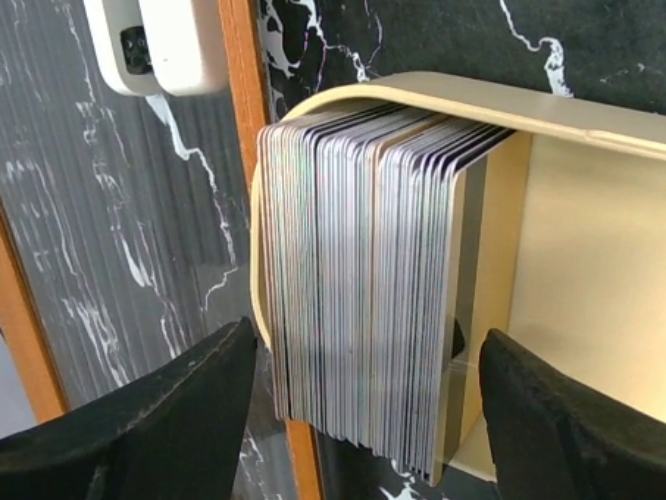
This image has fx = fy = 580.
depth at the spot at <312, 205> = 13 centimeters.
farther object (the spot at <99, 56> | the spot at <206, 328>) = The spot at <206, 328>.
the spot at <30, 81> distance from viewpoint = 26 centimeters.
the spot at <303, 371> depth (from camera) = 15 centimeters.
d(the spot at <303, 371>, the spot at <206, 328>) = 12 centimeters.
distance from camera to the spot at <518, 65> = 16 centimeters.
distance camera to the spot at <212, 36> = 17 centimeters.
